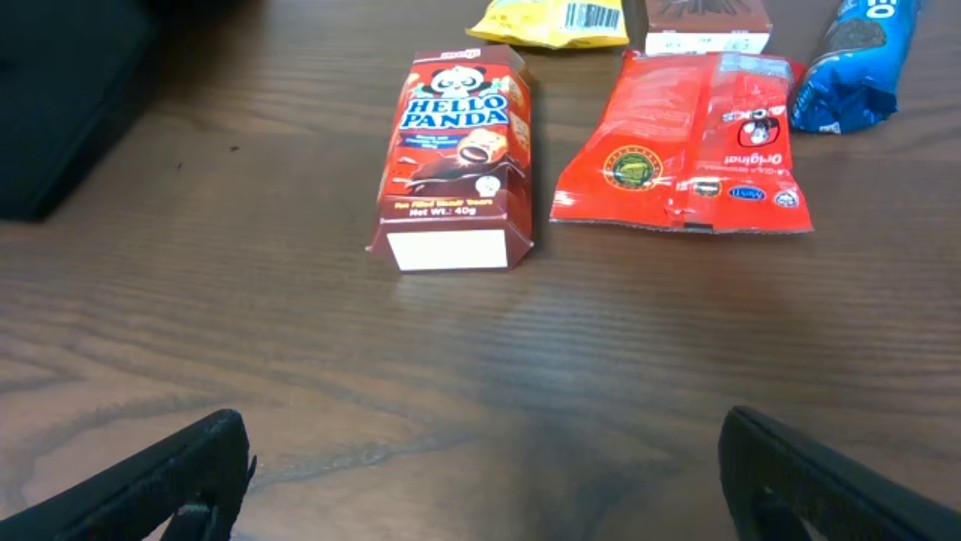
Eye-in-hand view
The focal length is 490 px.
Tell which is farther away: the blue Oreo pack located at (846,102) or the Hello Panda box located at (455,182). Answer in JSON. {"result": "blue Oreo pack"}
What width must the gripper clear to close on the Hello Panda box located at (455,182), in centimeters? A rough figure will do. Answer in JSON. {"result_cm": 7}
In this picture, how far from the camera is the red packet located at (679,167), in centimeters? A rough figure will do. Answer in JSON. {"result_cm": 23}
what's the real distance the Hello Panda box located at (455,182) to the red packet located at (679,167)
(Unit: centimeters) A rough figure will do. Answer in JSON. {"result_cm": 11}
